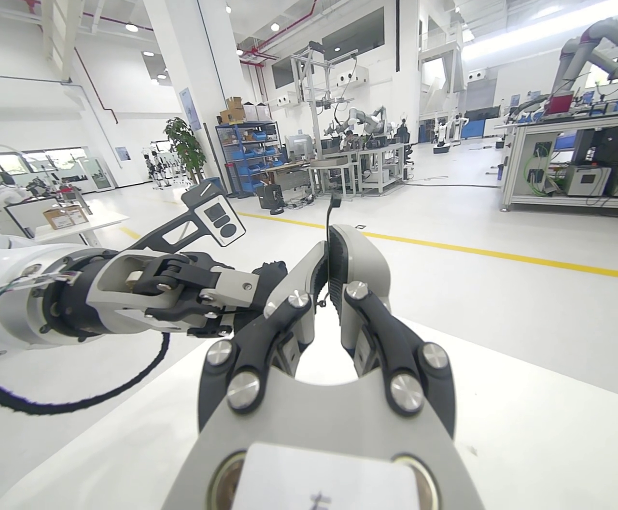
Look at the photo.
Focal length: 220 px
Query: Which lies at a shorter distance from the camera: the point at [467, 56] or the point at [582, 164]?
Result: The point at [582, 164] is nearer.
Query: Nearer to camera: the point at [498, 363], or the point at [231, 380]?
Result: Closer: the point at [231, 380]
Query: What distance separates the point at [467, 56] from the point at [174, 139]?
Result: Roughly 7.30 m.
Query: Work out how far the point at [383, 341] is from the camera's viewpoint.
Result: 0.07 m.
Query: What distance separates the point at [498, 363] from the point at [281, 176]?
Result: It's about 4.47 m.
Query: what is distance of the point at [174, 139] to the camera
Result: I'd estimate 4.82 m.
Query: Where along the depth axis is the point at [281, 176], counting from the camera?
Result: Looks like 4.40 m.
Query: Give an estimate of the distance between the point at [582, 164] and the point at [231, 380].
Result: Looks like 3.66 m.
